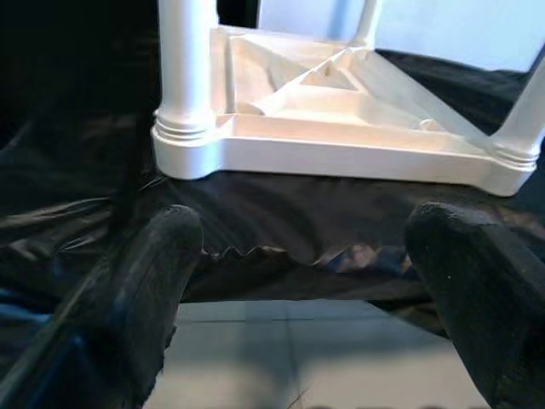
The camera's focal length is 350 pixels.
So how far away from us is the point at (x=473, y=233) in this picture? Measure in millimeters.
75 millimeters
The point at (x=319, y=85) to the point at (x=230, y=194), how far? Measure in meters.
0.292 meters
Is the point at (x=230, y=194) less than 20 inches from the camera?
yes
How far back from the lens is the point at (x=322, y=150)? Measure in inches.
12.9 inches
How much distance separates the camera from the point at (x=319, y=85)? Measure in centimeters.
51.1 centimeters
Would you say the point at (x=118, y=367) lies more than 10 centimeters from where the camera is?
no
